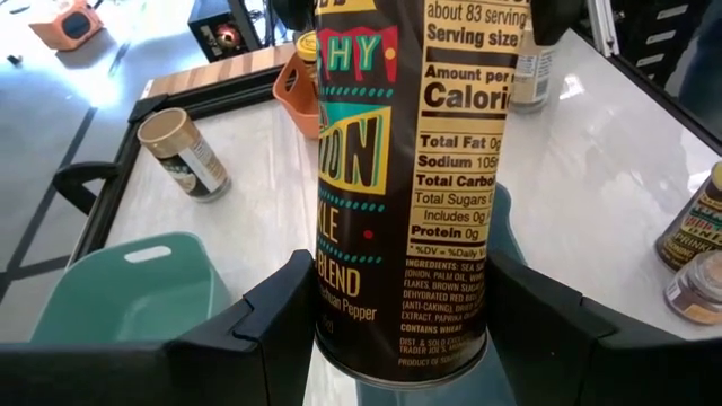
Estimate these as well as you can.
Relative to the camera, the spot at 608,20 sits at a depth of 51.4 centimetres.
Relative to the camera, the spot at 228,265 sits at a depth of 41.1 centimetres.
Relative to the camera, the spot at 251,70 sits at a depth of 67.5 centimetres.
